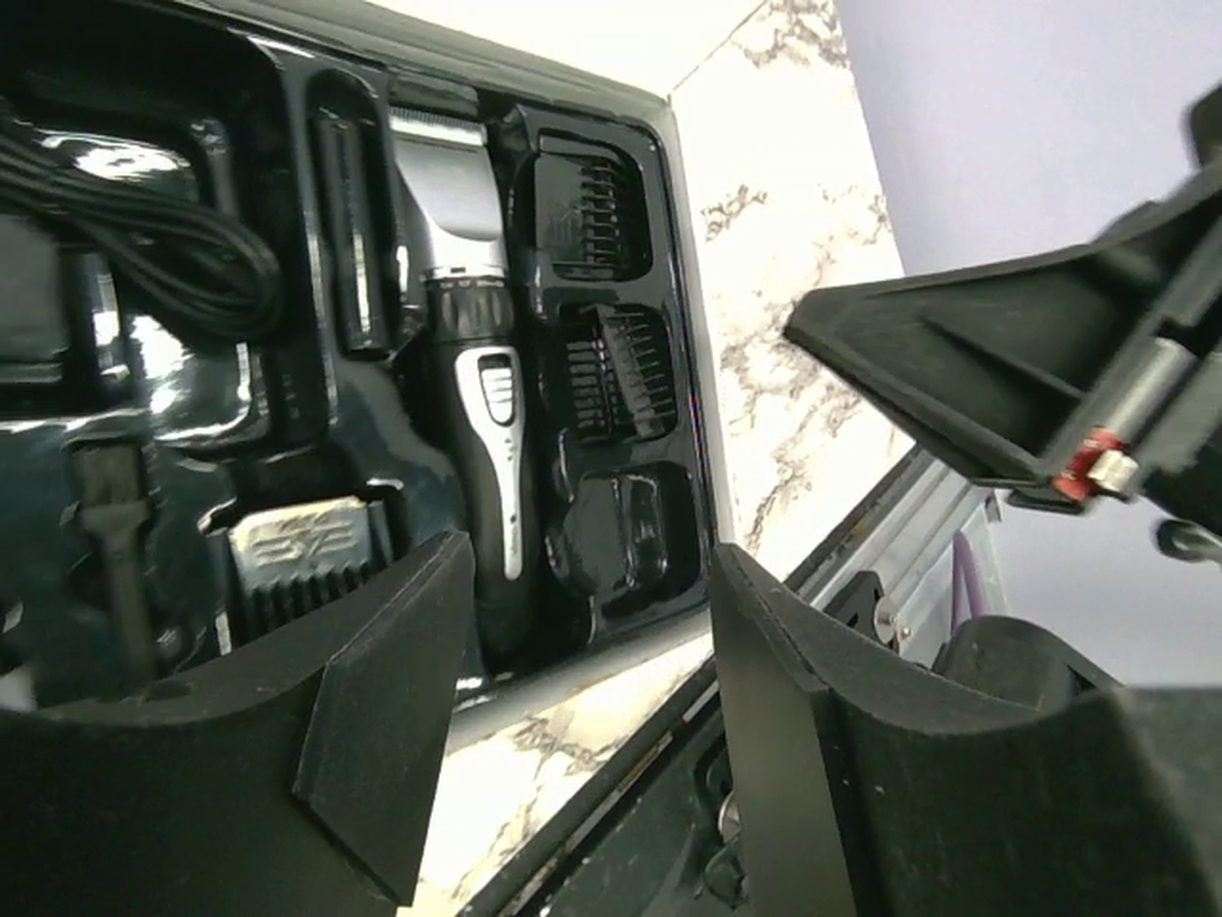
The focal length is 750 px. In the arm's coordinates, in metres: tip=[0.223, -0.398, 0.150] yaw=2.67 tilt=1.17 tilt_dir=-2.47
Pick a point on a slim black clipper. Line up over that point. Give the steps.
Slim black clipper: pixel (468, 383)
Spot straight below the gripper: (384, 562)
Gap right in the image ≈ 0.025 m
Gap up in the image ≈ 0.056 m
Image right, in the arm's axes = (cos(yaw), sin(yaw)) = (cos(2.67), sin(2.67)) = (-0.891, 0.454)
Image up, in the arm's axes = (-sin(yaw), cos(yaw)) = (-0.454, -0.891)
Move = gap right * image right + gap up * image up = 0.025 * (-0.891, 0.454) + 0.056 * (-0.454, -0.891) = (-0.048, -0.039) m
Goal = tip + move = (0.223, -0.398) + (-0.048, -0.039) = (0.175, -0.437) m
Length of the move = sqrt((-0.048)^2 + (-0.039)^2) = 0.062 m
Already lined up (within 0.02 m)? 0.062 >= 0.02, so no
